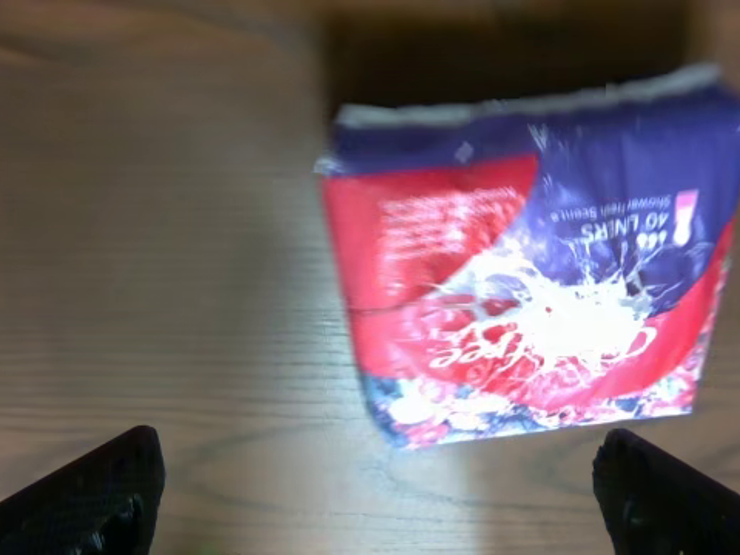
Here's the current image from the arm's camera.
Are the gripper fingertips closer than 60 mm to the packet at pixel x=531, y=215?
No.

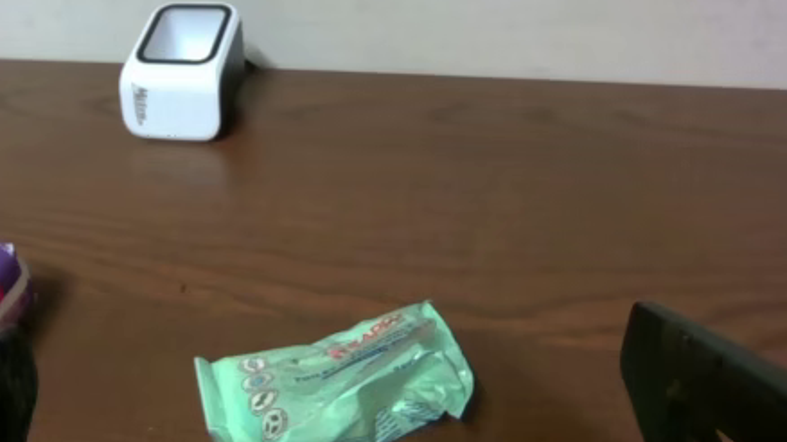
Are the gripper fingertips closer than 220 mm to the green packet at pixel x=313, y=401?
Yes.

